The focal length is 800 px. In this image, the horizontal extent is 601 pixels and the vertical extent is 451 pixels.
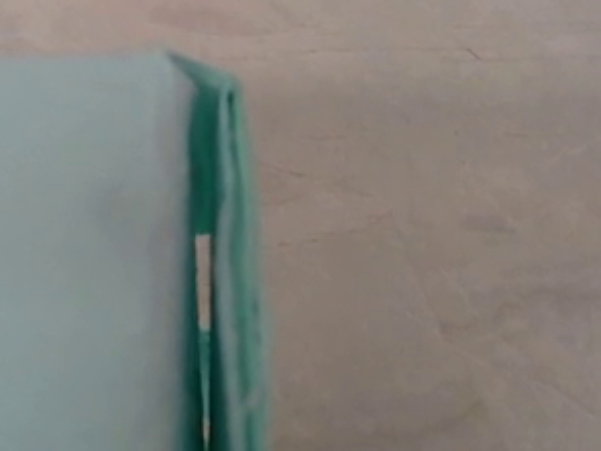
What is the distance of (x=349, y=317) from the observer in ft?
0.71

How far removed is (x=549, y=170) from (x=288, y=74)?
83 mm

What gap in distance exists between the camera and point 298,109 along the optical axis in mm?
254

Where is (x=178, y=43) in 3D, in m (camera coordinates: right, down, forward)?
(-0.041, -0.060, 0.270)

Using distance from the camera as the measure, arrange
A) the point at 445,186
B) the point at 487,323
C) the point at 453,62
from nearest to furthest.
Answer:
the point at 487,323, the point at 445,186, the point at 453,62

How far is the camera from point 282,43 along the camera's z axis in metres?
0.27

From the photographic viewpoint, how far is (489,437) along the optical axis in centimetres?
20.0

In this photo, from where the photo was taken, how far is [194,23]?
274 millimetres

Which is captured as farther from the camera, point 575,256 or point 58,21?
point 58,21

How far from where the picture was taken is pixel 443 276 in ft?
0.73

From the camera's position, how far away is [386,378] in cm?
20.8

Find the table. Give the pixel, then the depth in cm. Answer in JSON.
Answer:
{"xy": [563, 109], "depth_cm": 25.0}

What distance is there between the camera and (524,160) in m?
0.24

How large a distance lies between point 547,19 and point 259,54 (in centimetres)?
9.0

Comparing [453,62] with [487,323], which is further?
[453,62]

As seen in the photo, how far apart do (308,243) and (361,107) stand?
5.0 centimetres

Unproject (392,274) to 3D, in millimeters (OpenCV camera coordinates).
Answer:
(24, 14, 224)

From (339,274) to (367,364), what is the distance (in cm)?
2.7
